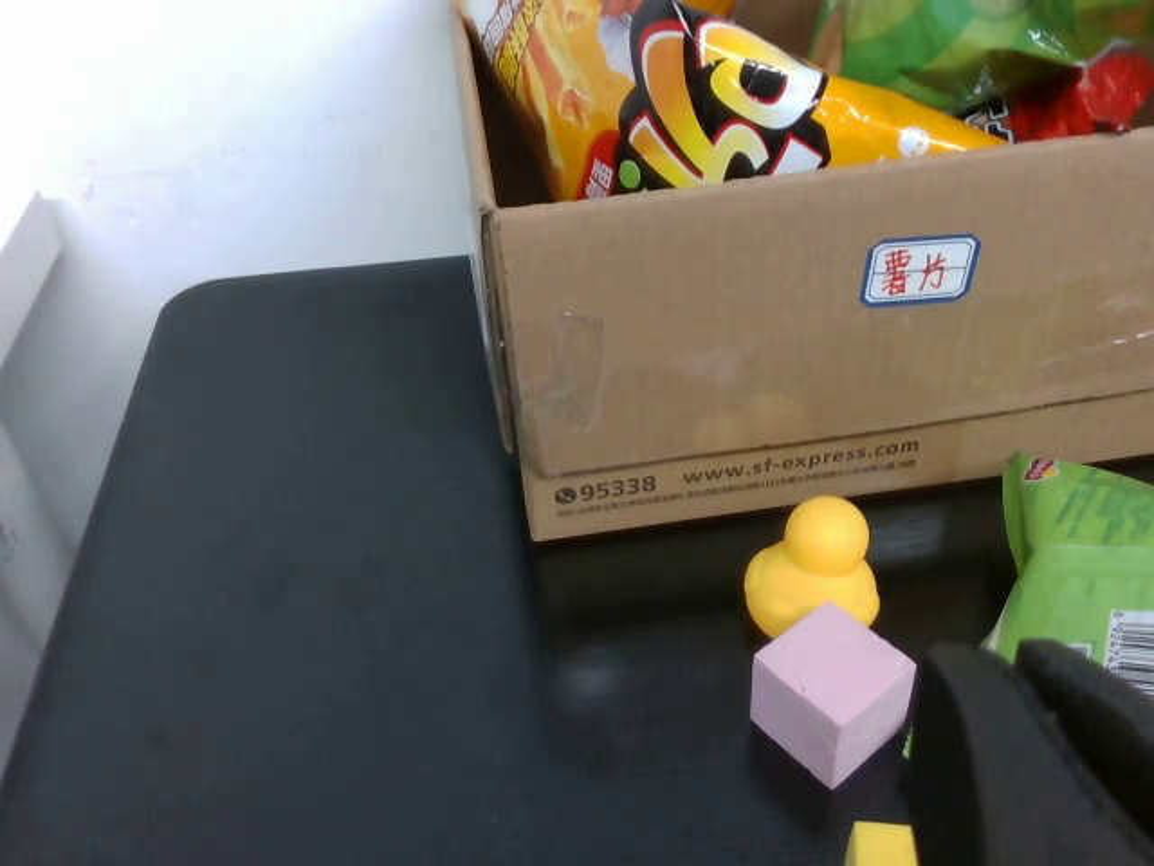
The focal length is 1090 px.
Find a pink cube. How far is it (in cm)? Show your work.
Position in the image: (832, 684)
Opposite edges: (773, 641), (888, 740)
Apparent span = √((888 − 773)² + (740 − 641)²) = 152 px
Actual span ≈ 4.9 cm
Distance from the camera = focal length × actual span / apparent span = 1090 × 4.9 / 152 = 35.1 cm
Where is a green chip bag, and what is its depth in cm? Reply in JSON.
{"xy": [956, 55], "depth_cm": 37.5}
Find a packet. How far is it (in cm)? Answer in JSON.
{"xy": [639, 94], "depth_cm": 36.6}
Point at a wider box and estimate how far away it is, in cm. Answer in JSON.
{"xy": [731, 347], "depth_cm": 38.3}
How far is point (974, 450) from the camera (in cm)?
43.8
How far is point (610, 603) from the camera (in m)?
0.420
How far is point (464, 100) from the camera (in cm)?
40.3
